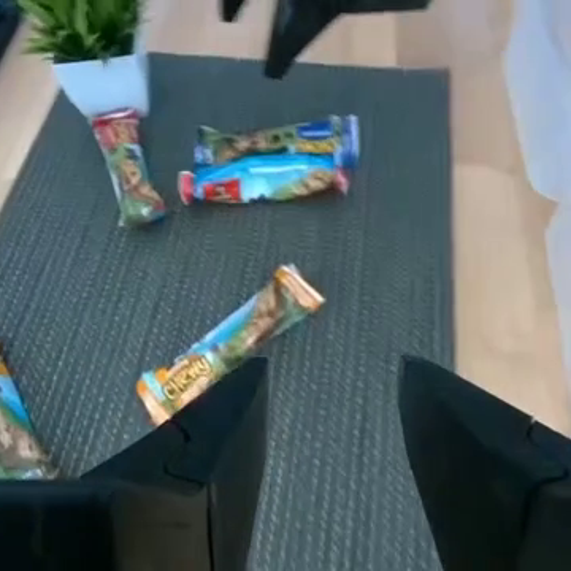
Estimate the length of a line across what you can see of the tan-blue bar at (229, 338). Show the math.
Real size ≈ 13.4 cm
Edges: (143, 403), (306, 282)
Size in pixels = √((306 − 143)² + (403 − 282)²) = 203 px
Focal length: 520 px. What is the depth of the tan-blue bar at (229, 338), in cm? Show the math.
Depth = focal length × real size ÷ size in pixels = 520 × 13.4 ÷ 203 = 34.3 cm
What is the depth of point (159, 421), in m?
0.320
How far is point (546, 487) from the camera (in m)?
0.056
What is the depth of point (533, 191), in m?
0.408
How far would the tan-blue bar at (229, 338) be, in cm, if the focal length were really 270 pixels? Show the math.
Depth = focal length × real size ÷ size in pixels = 270 × 13.4 ÷ 203 = 17.8 cm
